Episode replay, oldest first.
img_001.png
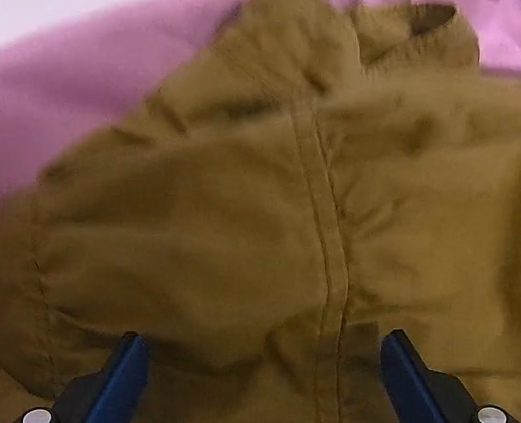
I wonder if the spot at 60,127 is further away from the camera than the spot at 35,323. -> Yes.
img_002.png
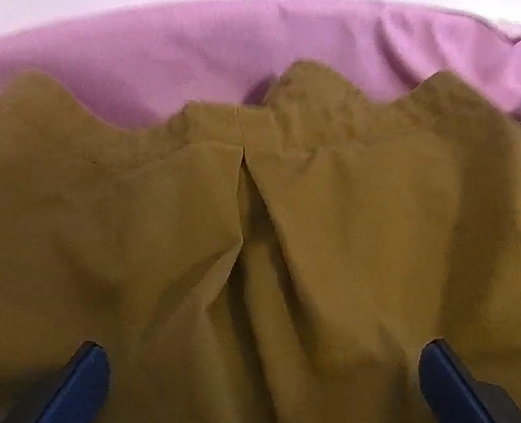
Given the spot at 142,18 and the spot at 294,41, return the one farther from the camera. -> The spot at 294,41.
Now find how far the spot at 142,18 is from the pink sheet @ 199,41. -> Approximately 1.3 inches.
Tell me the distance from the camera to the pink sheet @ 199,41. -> Approximately 7.9 inches.
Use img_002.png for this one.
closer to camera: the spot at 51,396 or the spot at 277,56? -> The spot at 51,396.
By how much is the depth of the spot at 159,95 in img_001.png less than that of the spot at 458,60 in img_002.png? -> 2.7 inches.
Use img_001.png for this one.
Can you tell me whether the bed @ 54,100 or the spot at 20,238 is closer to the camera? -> The spot at 20,238.
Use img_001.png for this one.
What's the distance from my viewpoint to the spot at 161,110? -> Approximately 7.0 inches.
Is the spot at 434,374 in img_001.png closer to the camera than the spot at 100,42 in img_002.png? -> Yes.
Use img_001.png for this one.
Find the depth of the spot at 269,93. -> Approximately 6.9 inches.
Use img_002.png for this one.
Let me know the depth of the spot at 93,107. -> Approximately 7.8 inches.
